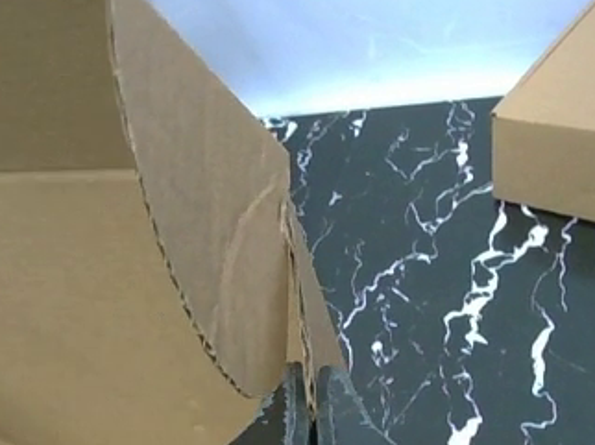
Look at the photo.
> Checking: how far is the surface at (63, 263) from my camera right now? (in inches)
Maybe 8.2 in.
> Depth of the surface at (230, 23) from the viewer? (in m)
Somewhere near 0.671 m.
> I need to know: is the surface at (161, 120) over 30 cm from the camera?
No.
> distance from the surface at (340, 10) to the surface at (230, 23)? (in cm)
Straight line: 10.4 cm.
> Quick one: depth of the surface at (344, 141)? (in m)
0.618 m, roughly.
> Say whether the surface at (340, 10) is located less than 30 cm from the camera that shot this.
No.
